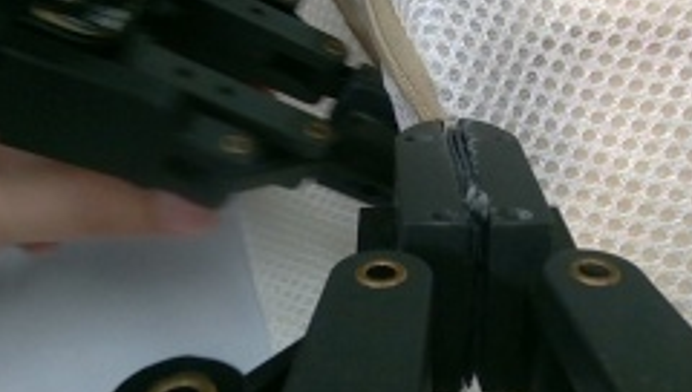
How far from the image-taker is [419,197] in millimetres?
86

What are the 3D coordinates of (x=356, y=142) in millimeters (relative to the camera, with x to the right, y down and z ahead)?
(3, -14, 162)

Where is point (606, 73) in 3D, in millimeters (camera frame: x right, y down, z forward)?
(67, -31, 152)

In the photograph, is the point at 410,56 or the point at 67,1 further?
the point at 410,56

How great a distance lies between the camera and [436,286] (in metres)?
0.082

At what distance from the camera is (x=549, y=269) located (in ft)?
0.238

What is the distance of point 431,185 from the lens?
0.291 feet

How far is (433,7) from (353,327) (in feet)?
0.384

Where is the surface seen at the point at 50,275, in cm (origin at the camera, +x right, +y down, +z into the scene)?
(-11.0, 2.9, 25.1)

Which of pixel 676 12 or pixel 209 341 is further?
pixel 209 341

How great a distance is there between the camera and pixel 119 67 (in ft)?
0.453

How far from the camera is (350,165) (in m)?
0.163

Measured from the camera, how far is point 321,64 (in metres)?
0.179

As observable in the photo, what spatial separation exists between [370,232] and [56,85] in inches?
3.00

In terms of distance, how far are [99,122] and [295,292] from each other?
93 mm

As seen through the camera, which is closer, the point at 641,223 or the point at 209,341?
the point at 641,223

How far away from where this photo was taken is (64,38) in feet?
0.445

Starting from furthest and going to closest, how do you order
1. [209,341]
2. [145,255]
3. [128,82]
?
[145,255] > [209,341] > [128,82]

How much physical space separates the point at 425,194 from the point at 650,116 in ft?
0.295

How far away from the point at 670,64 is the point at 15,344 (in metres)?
0.236

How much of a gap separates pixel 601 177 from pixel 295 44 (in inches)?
3.54

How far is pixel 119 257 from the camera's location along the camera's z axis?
244 mm

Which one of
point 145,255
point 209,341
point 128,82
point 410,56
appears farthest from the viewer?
point 145,255
